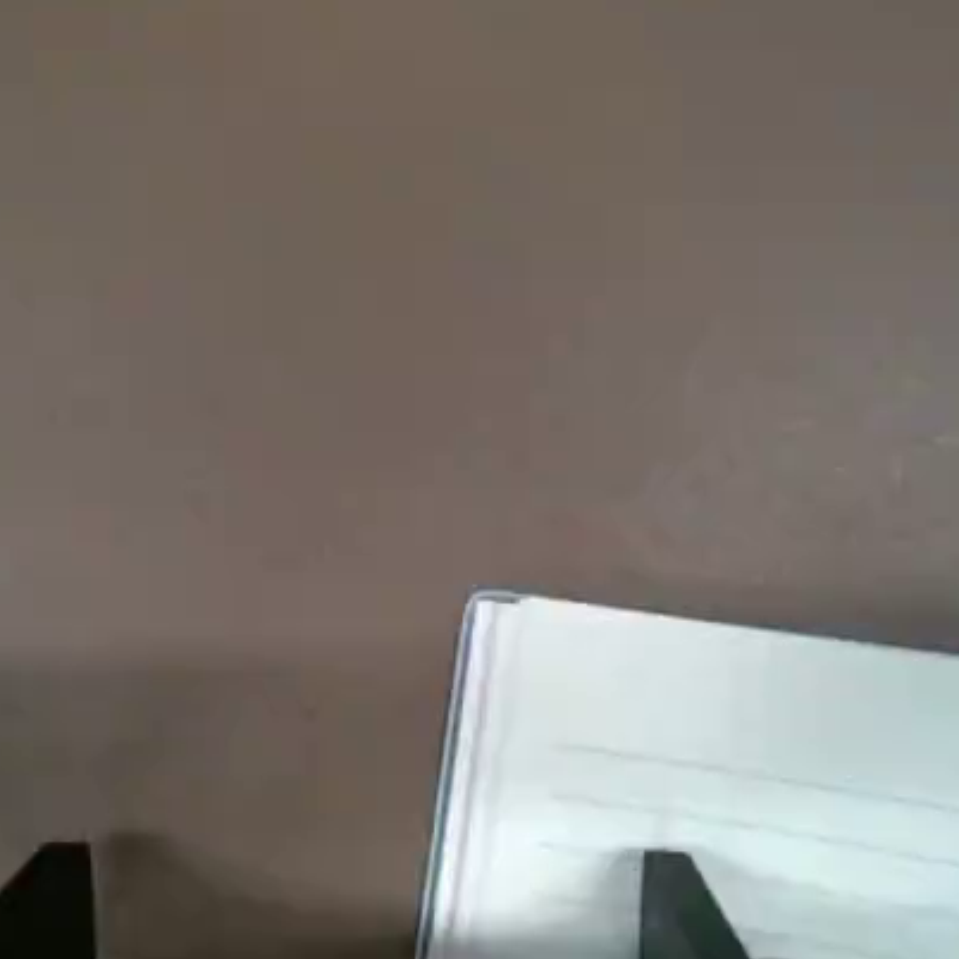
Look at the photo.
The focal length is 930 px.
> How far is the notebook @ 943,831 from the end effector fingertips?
approximately 3.5 inches
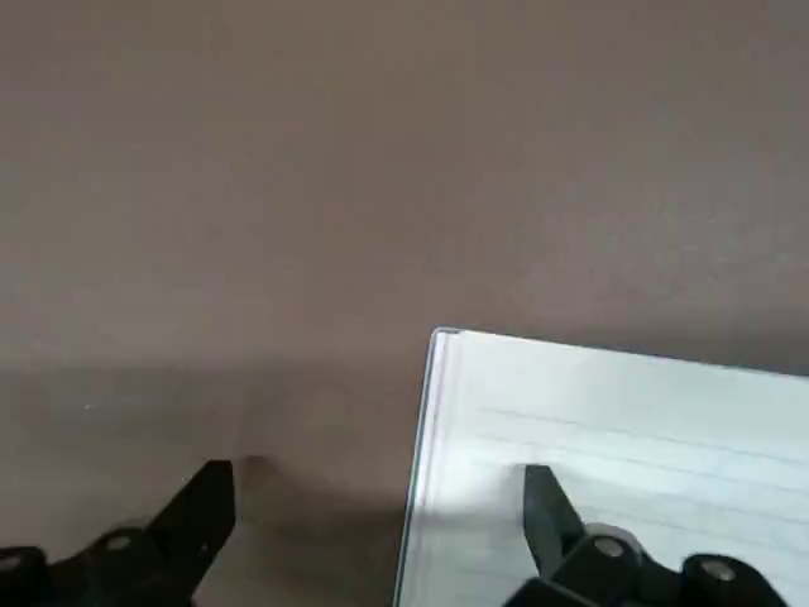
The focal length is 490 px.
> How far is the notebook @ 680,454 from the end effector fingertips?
approximately 3.5 inches
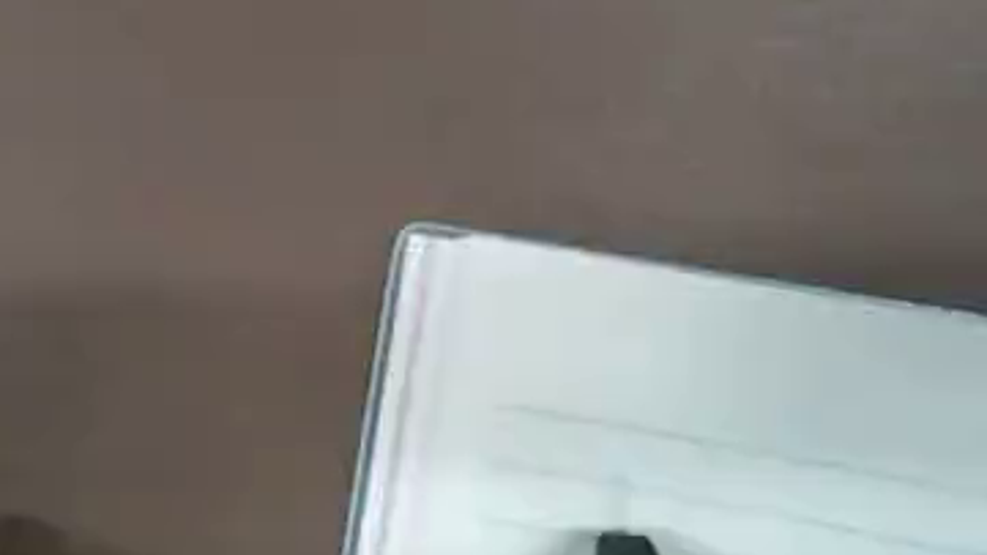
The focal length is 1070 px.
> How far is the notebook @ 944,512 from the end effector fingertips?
approximately 3.5 inches
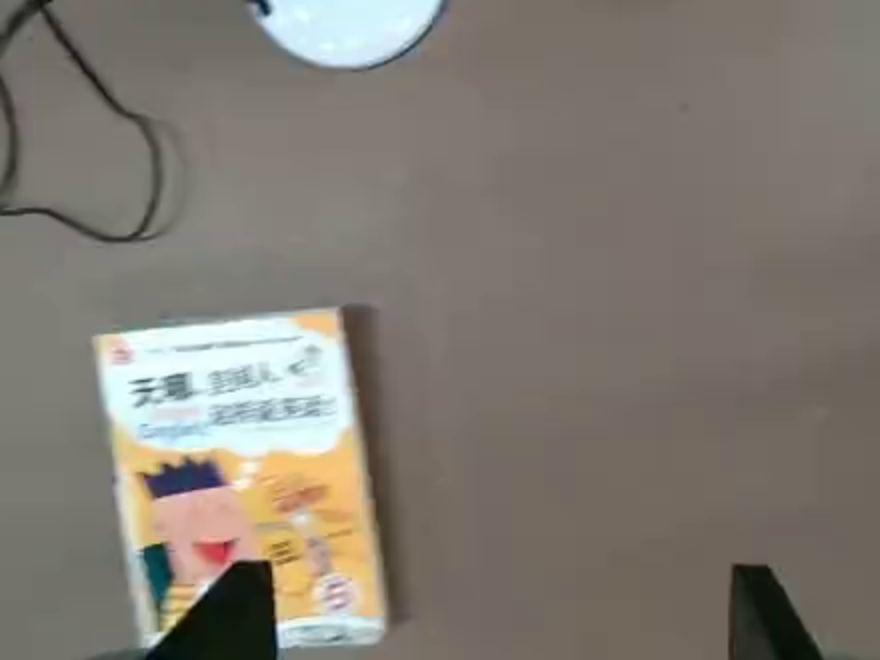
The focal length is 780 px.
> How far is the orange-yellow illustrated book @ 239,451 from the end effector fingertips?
approximately 16.9 inches
